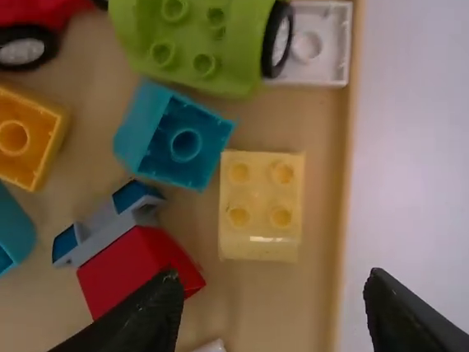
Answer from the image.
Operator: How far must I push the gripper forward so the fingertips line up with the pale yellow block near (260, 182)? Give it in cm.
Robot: The pale yellow block near (260, 182) is 4.0 cm ahead.
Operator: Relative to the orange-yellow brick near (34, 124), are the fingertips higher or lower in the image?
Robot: The fingertips are lower in the image.
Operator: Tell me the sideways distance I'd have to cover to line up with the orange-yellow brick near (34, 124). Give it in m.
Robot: Approximately 0.092 m to the left.
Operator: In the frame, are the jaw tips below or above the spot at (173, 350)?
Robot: The jaw tips appear above the spot at (173, 350) in the frame.
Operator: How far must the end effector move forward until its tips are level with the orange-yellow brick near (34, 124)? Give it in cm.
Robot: The orange-yellow brick near (34, 124) is 4.8 cm ahead.
